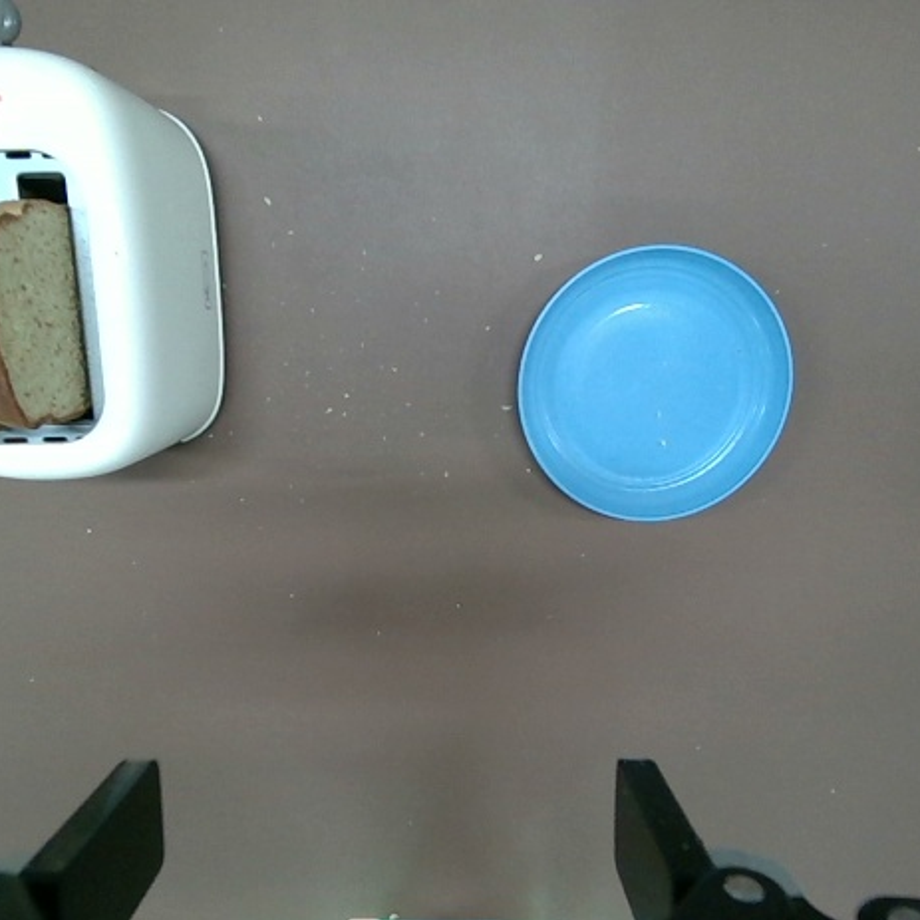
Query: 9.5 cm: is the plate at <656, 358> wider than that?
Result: Yes
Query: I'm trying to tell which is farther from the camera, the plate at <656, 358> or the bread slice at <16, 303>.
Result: The plate, it's more distant.
